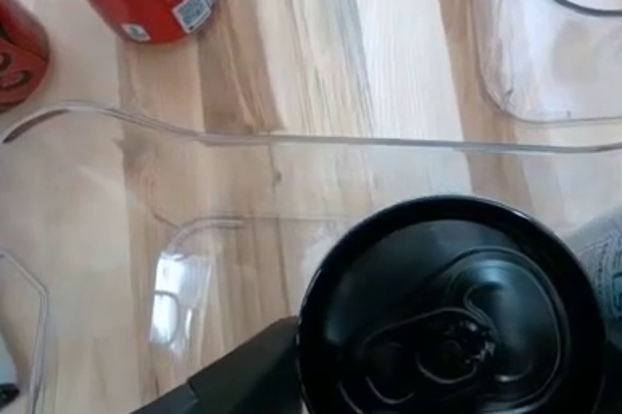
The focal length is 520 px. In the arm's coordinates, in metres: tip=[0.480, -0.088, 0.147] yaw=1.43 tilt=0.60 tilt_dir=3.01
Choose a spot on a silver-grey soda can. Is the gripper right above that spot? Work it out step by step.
Silver-grey soda can: at (447, 355)
Where the gripper would land: (432, 343)
Error right in the picture ≈ 0.001 m
Error up in the picture ≈ -0.003 m
Picture right, in the arm's axes = (cos(yaw), sin(yaw)) = (cos(1.43), sin(1.43)) = (0.140, 0.990)
Picture up, in the arm's axes = (-sin(yaw), cos(yaw)) = (-0.990, 0.140)
Move = error right × picture right + error up × picture up = 0.001 × (0.140, 0.990) + (-0.003) × (-0.990, 0.140) = (0.003, 0.001) m
Goal = tip + move = (0.480, -0.088) + (0.003, 0.001) = (0.483, -0.087) m
Length of the move = √(0.003² + 0.001²) = 0.003 m
Lined up (within 0.02 m)? 0.003 < 0.02, so yes
